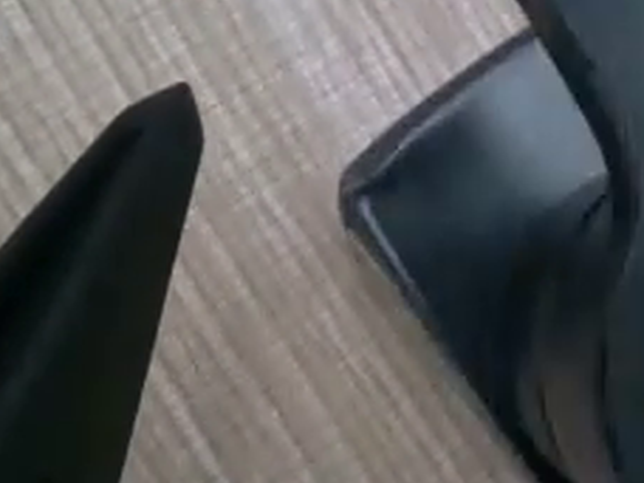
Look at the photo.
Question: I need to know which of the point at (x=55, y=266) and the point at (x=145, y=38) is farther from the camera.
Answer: point at (x=145, y=38)

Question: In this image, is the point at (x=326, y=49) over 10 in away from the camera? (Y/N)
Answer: N.

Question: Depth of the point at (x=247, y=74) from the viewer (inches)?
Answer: 6.4

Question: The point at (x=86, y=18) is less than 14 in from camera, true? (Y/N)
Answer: Y.

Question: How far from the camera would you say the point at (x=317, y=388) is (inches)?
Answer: 6.3

